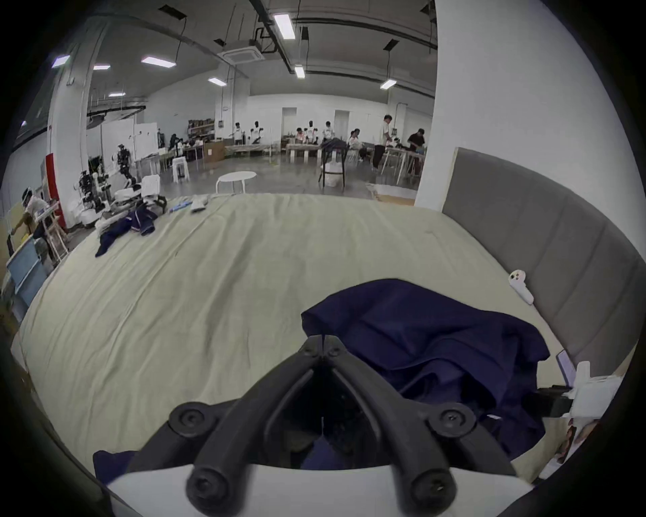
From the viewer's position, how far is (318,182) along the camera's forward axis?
10.478 ft

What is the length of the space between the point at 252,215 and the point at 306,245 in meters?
0.27

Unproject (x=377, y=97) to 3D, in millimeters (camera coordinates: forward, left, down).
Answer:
(5532, -2119, -6329)

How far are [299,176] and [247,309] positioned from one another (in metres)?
3.60

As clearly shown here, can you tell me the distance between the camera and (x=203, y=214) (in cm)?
64.0

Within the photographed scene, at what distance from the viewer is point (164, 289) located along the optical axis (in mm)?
319

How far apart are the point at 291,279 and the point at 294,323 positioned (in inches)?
4.30

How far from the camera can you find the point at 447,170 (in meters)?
0.95

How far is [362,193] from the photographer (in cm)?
281.7

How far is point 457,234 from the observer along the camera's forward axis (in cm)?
68.1

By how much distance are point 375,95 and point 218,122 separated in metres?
6.43

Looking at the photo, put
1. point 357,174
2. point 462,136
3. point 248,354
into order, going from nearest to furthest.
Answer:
point 248,354 → point 462,136 → point 357,174

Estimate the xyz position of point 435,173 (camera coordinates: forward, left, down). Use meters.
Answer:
(1.093, -0.771, -0.592)

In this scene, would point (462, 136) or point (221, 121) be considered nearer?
point (462, 136)

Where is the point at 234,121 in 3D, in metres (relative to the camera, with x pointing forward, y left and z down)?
(5.894, 3.609, -5.589)

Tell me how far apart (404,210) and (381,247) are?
43.6cm

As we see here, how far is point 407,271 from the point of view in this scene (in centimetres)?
44.4

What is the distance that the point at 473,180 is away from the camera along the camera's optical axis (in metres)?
0.65

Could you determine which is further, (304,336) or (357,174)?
(357,174)

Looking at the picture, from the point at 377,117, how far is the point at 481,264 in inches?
313.03

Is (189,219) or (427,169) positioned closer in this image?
(189,219)

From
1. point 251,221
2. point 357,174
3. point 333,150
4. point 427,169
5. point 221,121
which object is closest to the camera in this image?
point 251,221

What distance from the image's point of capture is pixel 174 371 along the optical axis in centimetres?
19.8
